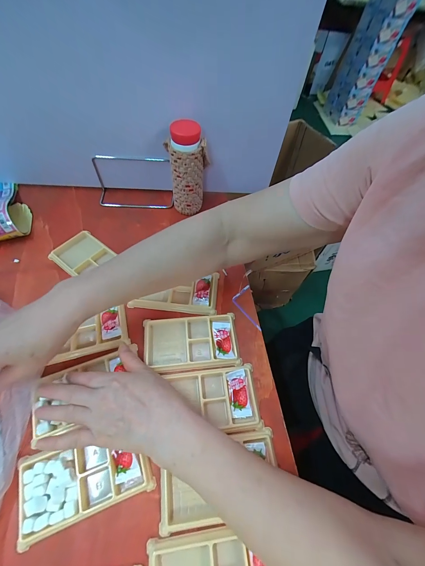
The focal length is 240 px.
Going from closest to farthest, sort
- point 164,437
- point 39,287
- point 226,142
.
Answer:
point 164,437 → point 39,287 → point 226,142

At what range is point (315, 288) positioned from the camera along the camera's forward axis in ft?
3.78

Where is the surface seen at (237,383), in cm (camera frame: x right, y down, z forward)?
(3.4, 13.5, 32.7)

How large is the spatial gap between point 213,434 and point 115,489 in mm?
132

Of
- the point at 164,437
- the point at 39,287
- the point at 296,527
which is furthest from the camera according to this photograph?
the point at 39,287

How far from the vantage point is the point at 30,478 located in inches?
10.44

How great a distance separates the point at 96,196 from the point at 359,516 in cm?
60.7

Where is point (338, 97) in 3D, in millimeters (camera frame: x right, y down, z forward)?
(1135, -1673, 2199)

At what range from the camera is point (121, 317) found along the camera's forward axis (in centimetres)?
36.7

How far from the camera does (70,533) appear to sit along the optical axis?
10.00 inches

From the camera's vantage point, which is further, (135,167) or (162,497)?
(135,167)

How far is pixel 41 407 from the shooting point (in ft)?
0.95

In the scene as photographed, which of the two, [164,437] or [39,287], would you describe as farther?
[39,287]

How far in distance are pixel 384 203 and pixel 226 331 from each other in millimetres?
247

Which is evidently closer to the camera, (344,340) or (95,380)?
(344,340)

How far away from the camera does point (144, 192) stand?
0.53m

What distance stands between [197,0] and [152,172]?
33.1 cm

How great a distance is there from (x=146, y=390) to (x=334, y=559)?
0.668ft

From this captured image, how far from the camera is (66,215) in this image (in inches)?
18.70

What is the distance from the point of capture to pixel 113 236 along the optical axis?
456 millimetres

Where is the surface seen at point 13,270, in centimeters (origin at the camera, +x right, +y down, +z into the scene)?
(-33.3, -2.1, 40.9)

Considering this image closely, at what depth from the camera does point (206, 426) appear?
0.25 metres

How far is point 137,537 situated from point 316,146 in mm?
1310
